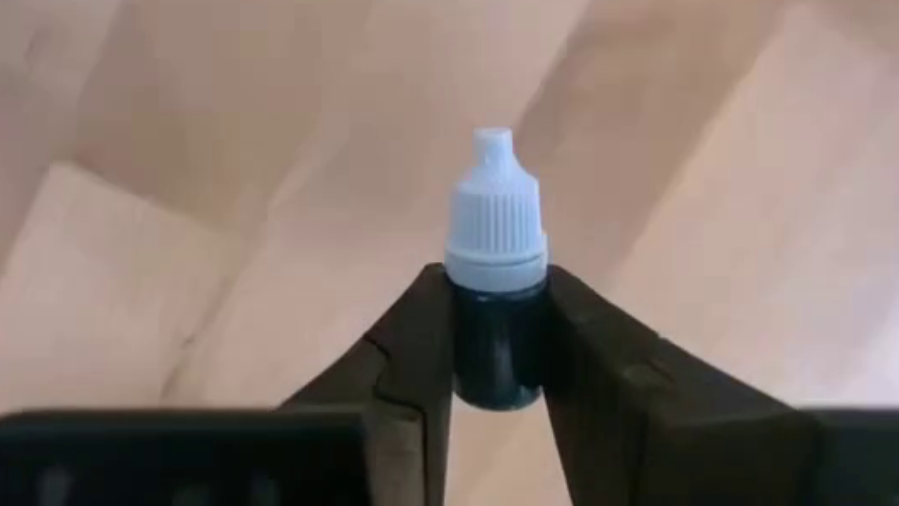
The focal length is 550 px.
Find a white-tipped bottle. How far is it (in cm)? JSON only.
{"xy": [496, 244], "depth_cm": 9.3}
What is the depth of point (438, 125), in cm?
14.0
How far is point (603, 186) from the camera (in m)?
0.152
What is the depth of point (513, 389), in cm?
9.7
